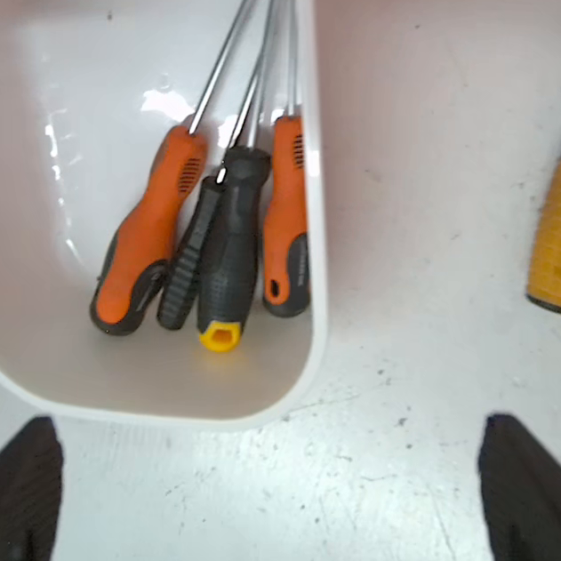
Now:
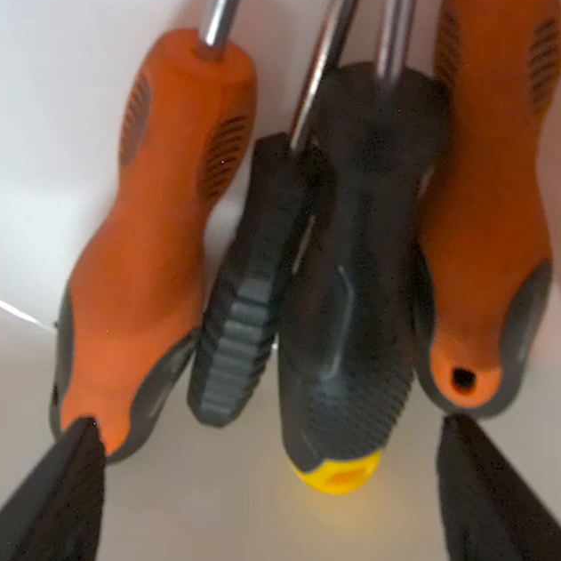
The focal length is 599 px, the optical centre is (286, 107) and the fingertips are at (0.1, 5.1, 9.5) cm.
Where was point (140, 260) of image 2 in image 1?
[151, 216]
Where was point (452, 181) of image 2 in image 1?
[273, 195]
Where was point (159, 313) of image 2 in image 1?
[154, 242]
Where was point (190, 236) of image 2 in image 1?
[172, 208]
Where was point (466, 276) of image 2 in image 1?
[275, 235]
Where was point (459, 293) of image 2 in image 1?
[272, 243]
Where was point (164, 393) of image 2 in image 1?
[148, 297]
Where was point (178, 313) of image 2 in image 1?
[161, 246]
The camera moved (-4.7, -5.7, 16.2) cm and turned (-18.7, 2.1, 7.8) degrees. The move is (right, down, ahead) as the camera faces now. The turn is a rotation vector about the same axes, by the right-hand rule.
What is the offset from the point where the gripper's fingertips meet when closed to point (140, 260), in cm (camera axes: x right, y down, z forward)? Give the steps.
Same point in image 1: (151, 216)
Lens distortion: small
With the camera's turn undone = (151, 216) rotated by (18.7, -2.1, -7.8) degrees = (132, 38)
Shift in y = 38 − 260 = -222 px
Pixels from centre = 38 − 107 = -69 px
Depth = (focal length × move down − pixels from centre × move ahead) ÷ shift = (599 × (-5.7) − (-69) × 16.2) ÷ (-222) = (-3414.3 − (-1117.8)) ÷ (-222) = -2296.5 ÷ (-222) = 10.3 cm
Right of the camera ≈ -2.5 cm
Down from the camera ≈ 2.4 cm
From the fingertips = (right, down, depth) − fingertips = (-2.5, 2.4, 10.3) − (0.1, 5.1, 9.5) = (-2.6, -2.7, 0.8) cm
If I closed now, would that point be between the fingertips? no
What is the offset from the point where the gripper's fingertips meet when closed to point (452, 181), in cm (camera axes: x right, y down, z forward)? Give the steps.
Same point in image 1: (273, 195)
Lens distortion: small
With the camera's turn undone = (273, 195) rotated by (18.7, -2.1, -7.8) degrees = (249, 1)
Shift in x = 249 − 452 = -203 px
Pixels from centre = 249 − 286 = -37 px
Depth = (focal length × move right − pixels from centre × move ahead) ÷ shift = (599 × (-4.7) − (-37) × 16.2) ÷ (-203) = (-2815.3 − (-599.4)) ÷ (-203) = -2215.9 ÷ (-203) = 10.9 cm
Right of the camera = (x − centre x) × depth ÷ focal length = (452 − 286) × 10.9 ÷ 599 = 3.0 cm
Down from the camera = (y − centre y) × depth ÷ focal length = (181 − 107) × 10.9 ÷ 599 = 1.3 cm
From the fingertips = (right, down, depth) − fingertips = (3.0, 1.3, 10.9) − (0.1, 5.1, 9.5) = (2.9, -3.8, 1.4) cm
If I closed now, would that point be between the fingertips? no
